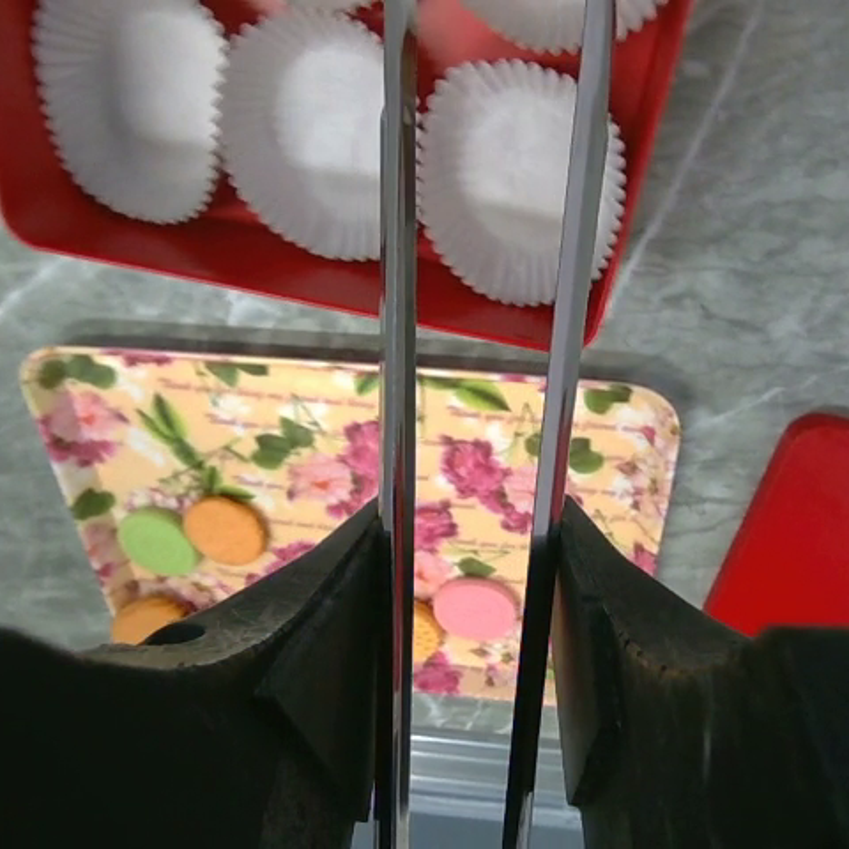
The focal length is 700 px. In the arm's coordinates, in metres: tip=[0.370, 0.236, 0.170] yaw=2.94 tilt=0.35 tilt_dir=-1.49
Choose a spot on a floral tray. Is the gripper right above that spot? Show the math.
Floral tray: at (144, 428)
Going straight down, the gripper lands at: (515, 325)
Offset right in the image: about -0.185 m
Offset up in the image: about -0.082 m
Image right, in the arm's axes = (cos(yaw), sin(yaw)) = (cos(2.94), sin(2.94)) = (-0.980, 0.200)
Image up, in the arm's axes = (-sin(yaw), cos(yaw)) = (-0.200, -0.980)
Move = offset right * image right + offset up * image up = -0.185 * (-0.980, 0.200) + (-0.082) * (-0.200, -0.980) = (0.198, 0.043) m
Target = tip + move = (0.370, 0.236) + (0.198, 0.043) = (0.568, 0.279) m
Distance to move = sqrt(0.198^2 + 0.043^2) = 0.203 m
Lined up (within 0.02 m)? 0.203 >= 0.02, so no
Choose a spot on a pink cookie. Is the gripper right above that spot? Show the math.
Pink cookie: at (474, 609)
Going straight down, the gripper lands at: (515, 325)
Offset right in the image: about -0.025 m
Offset up in the image: about -0.183 m
Image right, in the arm's axes = (cos(yaw), sin(yaw)) = (cos(2.94), sin(2.94)) = (-0.980, 0.200)
Image up, in the arm's axes = (-sin(yaw), cos(yaw)) = (-0.200, -0.980)
Move = offset right * image right + offset up * image up = -0.025 * (-0.980, 0.200) + (-0.183) * (-0.200, -0.980) = (0.061, 0.174) m
Target = tip + move = (0.370, 0.236) + (0.061, 0.174) = (0.431, 0.410) m
Distance to move = sqrt(0.061^2 + 0.174^2) = 0.184 m
Lined up (within 0.02 m)? 0.184 >= 0.02, so no
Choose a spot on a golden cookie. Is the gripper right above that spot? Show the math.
Golden cookie: at (223, 529)
Going straight down, the gripper lands at: (515, 325)
Offset right in the image: about -0.153 m
Offset up in the image: about -0.136 m
Image right, in the arm's axes = (cos(yaw), sin(yaw)) = (cos(2.94), sin(2.94)) = (-0.980, 0.200)
Image up, in the arm's axes = (-sin(yaw), cos(yaw)) = (-0.200, -0.980)
Move = offset right * image right + offset up * image up = -0.153 * (-0.980, 0.200) + (-0.136) * (-0.200, -0.980) = (0.177, 0.103) m
Target = tip + move = (0.370, 0.236) + (0.177, 0.103) = (0.547, 0.339) m
Distance to move = sqrt(0.177^2 + 0.103^2) = 0.205 m
Lined up (within 0.02 m)? 0.205 >= 0.02, so no
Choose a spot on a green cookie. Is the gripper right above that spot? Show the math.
Green cookie: at (152, 538)
Going straight down, the gripper lands at: (515, 325)
Offset right in the image: about -0.196 m
Offset up in the image: about -0.147 m
Image right, in the arm's axes = (cos(yaw), sin(yaw)) = (cos(2.94), sin(2.94)) = (-0.980, 0.200)
Image up, in the arm's axes = (-sin(yaw), cos(yaw)) = (-0.200, -0.980)
Move = offset right * image right + offset up * image up = -0.196 * (-0.980, 0.200) + (-0.147) * (-0.200, -0.980) = (0.221, 0.105) m
Target = tip + move = (0.370, 0.236) + (0.221, 0.105) = (0.591, 0.341) m
Distance to move = sqrt(0.221^2 + 0.105^2) = 0.245 m
Lined up (within 0.02 m)? 0.245 >= 0.02, so no
